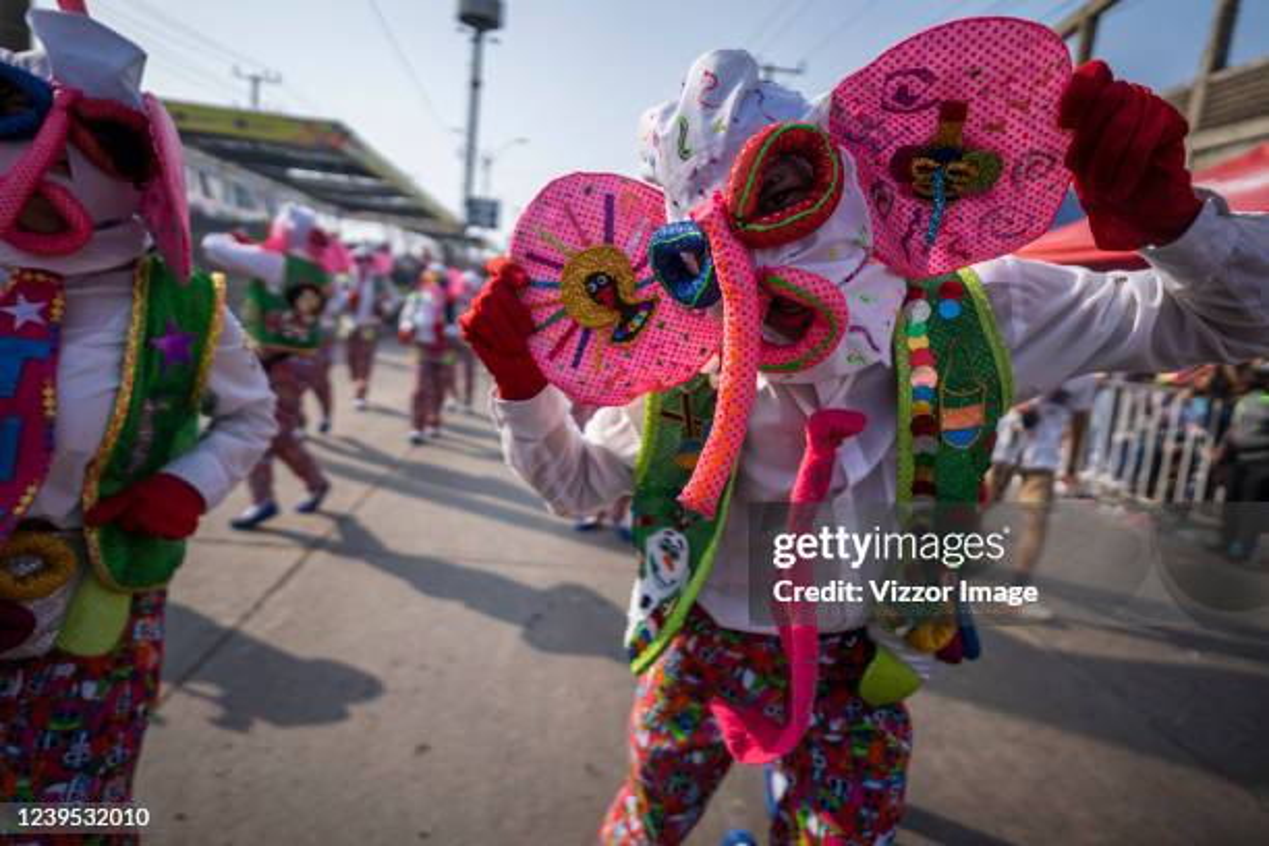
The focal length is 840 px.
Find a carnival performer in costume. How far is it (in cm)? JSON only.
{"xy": [283, 336], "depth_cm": 447.5}
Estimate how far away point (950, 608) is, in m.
1.61
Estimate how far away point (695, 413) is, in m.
1.62
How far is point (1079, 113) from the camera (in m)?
1.31
